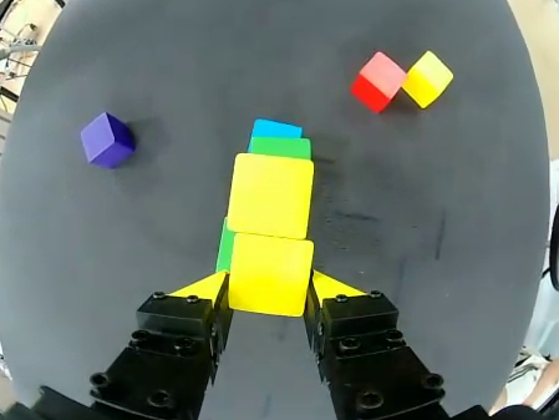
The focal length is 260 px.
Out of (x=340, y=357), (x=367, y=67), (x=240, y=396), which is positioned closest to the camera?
(x=340, y=357)

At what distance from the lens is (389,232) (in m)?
0.185

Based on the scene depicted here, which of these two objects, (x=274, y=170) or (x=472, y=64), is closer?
(x=274, y=170)

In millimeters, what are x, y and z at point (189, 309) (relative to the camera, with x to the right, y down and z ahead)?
(-27, 32, 75)

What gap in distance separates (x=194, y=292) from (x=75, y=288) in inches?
7.55

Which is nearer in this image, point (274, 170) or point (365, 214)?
point (274, 170)

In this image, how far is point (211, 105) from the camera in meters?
0.188

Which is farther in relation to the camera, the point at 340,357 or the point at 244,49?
the point at 244,49

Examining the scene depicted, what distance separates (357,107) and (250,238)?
14.8cm

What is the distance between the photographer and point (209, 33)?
7.50 inches

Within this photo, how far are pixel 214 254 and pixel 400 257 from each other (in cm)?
13.8

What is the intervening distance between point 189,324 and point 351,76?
0.669 ft

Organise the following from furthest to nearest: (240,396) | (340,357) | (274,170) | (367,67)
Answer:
(240,396), (367,67), (274,170), (340,357)

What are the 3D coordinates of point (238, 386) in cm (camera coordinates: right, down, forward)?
(-3.3, 14.9, 18.1)

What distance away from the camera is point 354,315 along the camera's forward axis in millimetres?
73

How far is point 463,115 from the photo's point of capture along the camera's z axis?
0.614 feet

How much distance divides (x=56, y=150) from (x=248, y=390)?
0.284 metres

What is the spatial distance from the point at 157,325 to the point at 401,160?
191 mm

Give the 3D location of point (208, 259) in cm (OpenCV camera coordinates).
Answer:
(-5.1, 3.7, 18.5)

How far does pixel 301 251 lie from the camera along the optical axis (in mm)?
94

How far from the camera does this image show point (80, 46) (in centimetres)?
19.1

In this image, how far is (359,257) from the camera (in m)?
0.185

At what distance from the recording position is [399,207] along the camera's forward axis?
186mm
